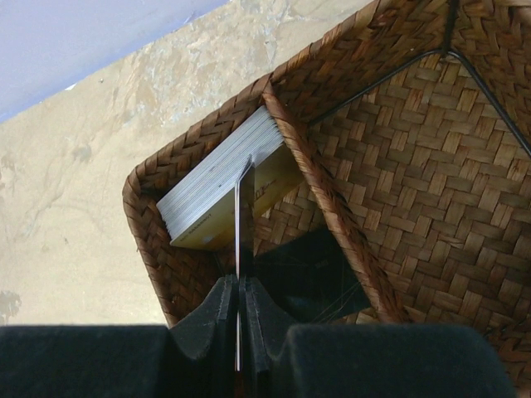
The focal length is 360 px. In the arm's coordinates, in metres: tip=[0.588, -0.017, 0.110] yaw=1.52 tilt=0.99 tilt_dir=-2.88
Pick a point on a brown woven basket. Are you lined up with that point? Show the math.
Brown woven basket: pixel (426, 105)
Going straight down, the gripper lands at: (296, 284)
Offset right in the image ≈ 0.081 m
Offset up in the image ≈ 0.098 m
Image right, in the arm's axes = (cos(yaw), sin(yaw)) = (cos(1.52), sin(1.52)) = (0.051, 0.999)
Image up, in the arm's axes = (-sin(yaw), cos(yaw)) = (-0.999, 0.051)
Move = offset right · image right + offset up · image up = 0.081 · (0.051, 0.999) + 0.098 · (-0.999, 0.051) = (-0.094, 0.086) m
Target = tip + move = (0.588, -0.017) + (-0.094, 0.086) = (0.494, 0.069) m
Distance to move = √((-0.094)² + 0.086²) = 0.127 m
Lined up (within 0.02 m)? 0.127 ≥ 0.02, so no
